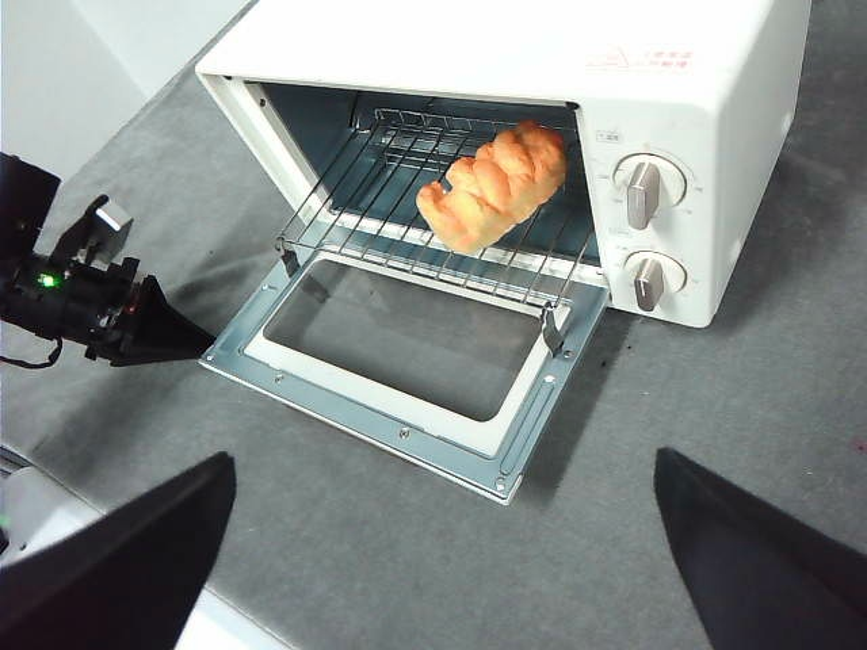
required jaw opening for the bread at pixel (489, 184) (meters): 0.06
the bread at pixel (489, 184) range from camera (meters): 0.40
